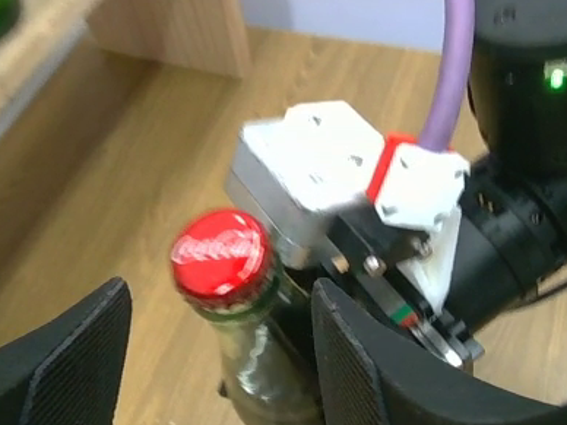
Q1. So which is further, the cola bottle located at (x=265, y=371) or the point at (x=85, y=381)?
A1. Looks like the cola bottle located at (x=265, y=371).

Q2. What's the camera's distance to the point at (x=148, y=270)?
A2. Roughly 47.8 centimeters from the viewpoint.

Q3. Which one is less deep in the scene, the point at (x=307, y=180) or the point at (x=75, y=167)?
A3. Going with the point at (x=307, y=180).

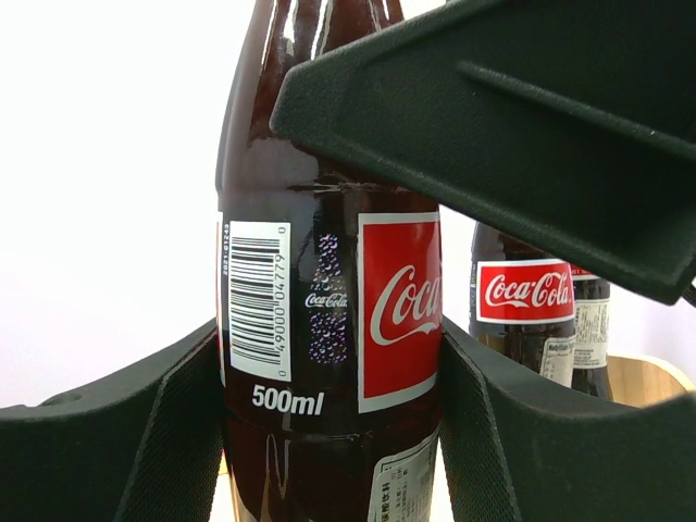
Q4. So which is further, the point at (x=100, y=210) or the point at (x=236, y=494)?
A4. Looks like the point at (x=100, y=210).

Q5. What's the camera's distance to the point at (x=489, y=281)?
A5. Roughly 24.2 centimeters from the viewpoint.

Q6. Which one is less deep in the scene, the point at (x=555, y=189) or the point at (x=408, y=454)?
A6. Going with the point at (x=555, y=189).

